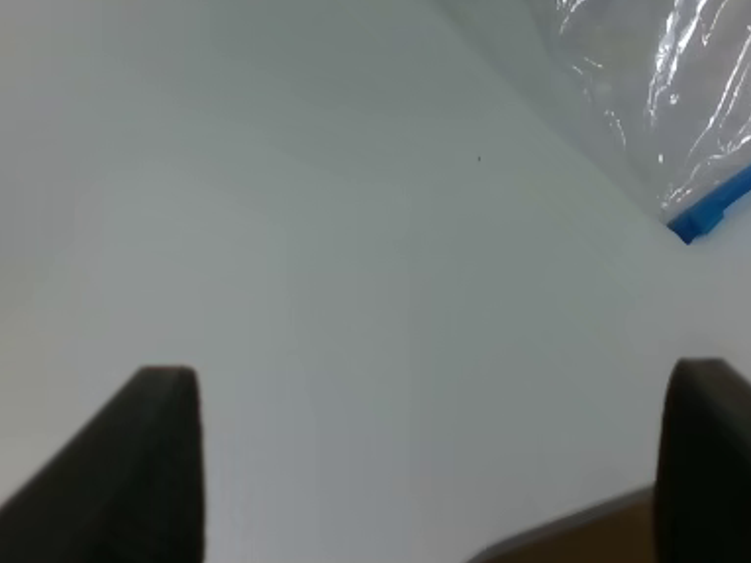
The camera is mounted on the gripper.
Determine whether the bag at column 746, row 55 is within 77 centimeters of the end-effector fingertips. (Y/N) Y
